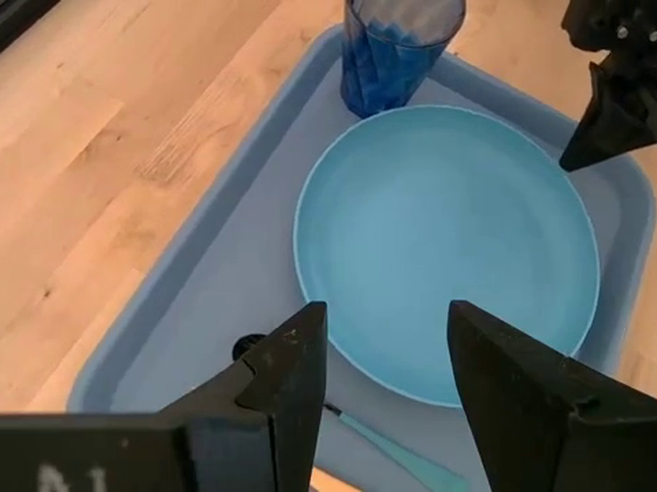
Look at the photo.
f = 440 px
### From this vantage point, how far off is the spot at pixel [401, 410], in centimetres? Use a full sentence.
The spot at pixel [401, 410] lies at roughly 33.0 cm from the camera.

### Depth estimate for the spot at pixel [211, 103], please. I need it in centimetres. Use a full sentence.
Relative to the camera, the spot at pixel [211, 103] sits at a depth of 39.6 cm.

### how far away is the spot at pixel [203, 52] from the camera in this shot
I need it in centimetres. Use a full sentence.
The z-distance from the camera to the spot at pixel [203, 52] is 41.2 cm.

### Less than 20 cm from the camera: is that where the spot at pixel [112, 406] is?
Nope

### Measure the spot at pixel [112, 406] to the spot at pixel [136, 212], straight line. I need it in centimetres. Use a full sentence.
Measured in 3D, the distance from the spot at pixel [112, 406] to the spot at pixel [136, 212] is 14.6 cm.

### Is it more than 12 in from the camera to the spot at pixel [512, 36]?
Yep

